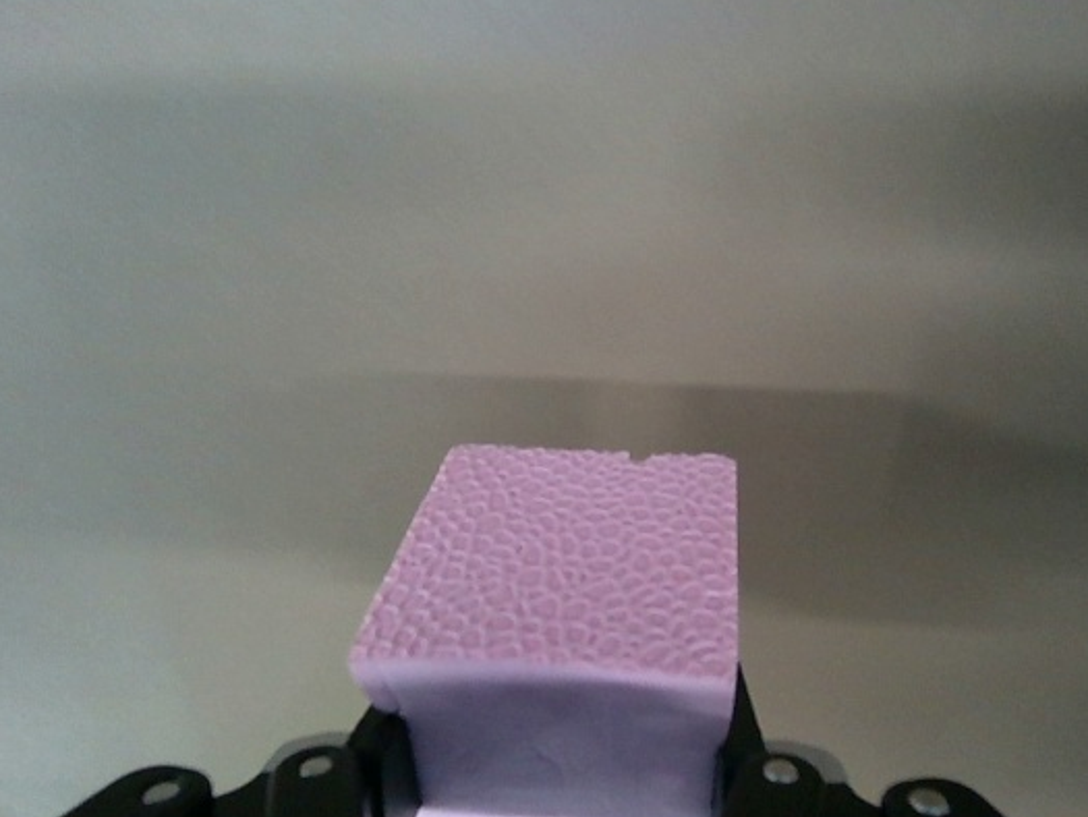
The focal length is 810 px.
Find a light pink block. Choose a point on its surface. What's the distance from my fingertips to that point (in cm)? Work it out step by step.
Where the fingertips would meet: at (569, 721), depth ~ 16.4 cm
Light pink block: at (552, 625), depth ~ 12.2 cm
Ahead = object depth - fingertip depth = 12.2 - 16.4 = -4.2 cm
Right of the fingertips ~ 0.0 cm
Down from the fingertips ~ -3.1 cm
Total distance = sqrt(ahead**2 + right**2 + down**2) = sqrt((-4.2)**2 + 0.0**2 + (-3.1)**2) = 5.2 cm
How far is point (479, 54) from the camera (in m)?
0.196
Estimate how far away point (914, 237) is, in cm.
20.4
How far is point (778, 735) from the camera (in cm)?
28.7
